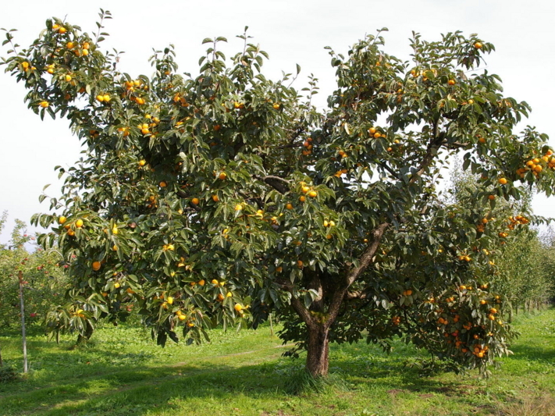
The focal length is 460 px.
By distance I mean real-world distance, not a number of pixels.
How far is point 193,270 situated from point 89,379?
699 centimetres

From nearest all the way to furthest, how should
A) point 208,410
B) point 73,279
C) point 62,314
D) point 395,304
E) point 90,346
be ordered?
point 62,314 < point 73,279 < point 208,410 < point 395,304 < point 90,346

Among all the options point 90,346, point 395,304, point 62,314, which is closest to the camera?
point 62,314

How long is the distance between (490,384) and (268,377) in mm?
3971

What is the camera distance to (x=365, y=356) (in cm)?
1161

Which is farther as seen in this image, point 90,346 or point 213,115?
point 90,346

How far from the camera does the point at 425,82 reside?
6.03 metres

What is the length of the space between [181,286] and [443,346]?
16.3 feet

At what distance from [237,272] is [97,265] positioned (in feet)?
4.63

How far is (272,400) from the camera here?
6.79 m

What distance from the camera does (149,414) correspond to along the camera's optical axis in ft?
20.8

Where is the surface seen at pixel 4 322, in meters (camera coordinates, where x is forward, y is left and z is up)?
(11.99, 7.17, -3.01)

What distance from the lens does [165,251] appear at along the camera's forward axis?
14.8 ft

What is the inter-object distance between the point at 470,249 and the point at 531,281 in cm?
1369

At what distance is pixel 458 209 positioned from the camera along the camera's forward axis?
20.3 ft

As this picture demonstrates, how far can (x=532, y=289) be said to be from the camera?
748 inches

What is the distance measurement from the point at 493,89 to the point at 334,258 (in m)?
3.16

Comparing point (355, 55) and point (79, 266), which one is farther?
point (355, 55)

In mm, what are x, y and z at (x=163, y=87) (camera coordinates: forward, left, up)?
(6748, 1684, 1776)

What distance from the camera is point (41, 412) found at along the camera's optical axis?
7223 millimetres

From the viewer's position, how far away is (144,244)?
15.9 feet

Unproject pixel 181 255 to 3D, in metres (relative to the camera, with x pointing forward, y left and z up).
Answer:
(4.91, 1.03, -0.51)

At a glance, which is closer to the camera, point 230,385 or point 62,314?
point 62,314
